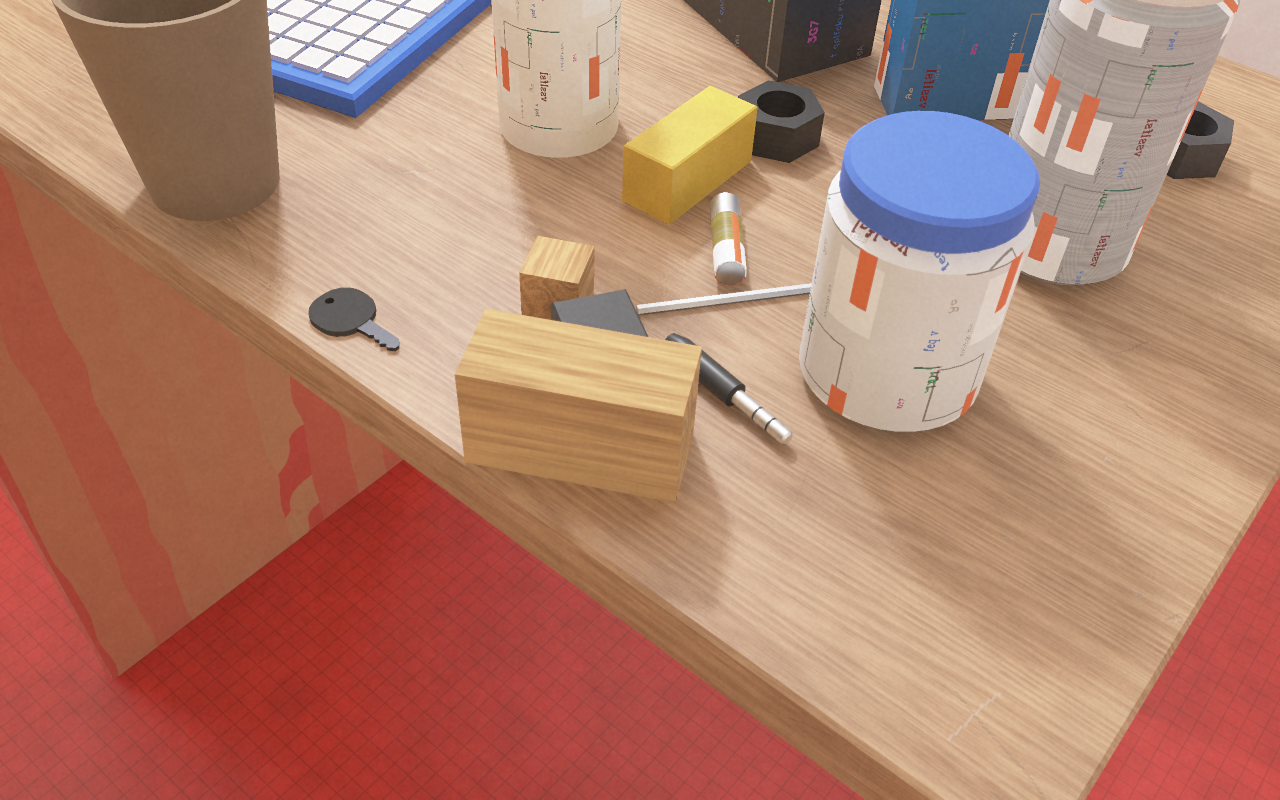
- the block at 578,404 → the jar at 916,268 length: 125 mm
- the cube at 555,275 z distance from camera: 490 mm
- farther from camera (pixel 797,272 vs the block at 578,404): pixel 797,272
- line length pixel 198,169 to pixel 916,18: 344 mm
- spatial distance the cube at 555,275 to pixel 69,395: 807 mm
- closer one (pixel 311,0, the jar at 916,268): the jar at 916,268
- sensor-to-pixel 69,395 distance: 1119 mm
